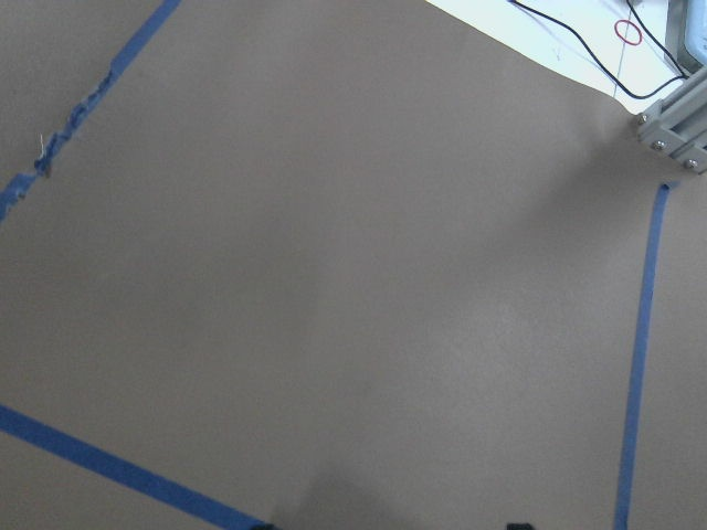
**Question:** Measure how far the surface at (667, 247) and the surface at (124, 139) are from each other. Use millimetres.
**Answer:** roughly 401 millimeters

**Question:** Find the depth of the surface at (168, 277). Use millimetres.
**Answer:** roughly 289 millimeters

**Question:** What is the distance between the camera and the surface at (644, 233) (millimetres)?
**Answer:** roughly 401 millimeters

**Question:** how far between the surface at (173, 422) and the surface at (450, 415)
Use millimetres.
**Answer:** roughly 154 millimeters

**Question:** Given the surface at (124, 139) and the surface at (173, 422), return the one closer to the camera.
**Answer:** the surface at (173, 422)

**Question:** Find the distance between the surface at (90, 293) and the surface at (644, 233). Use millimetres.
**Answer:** roughly 391 millimeters

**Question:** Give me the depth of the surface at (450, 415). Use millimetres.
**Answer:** roughly 303 millimeters

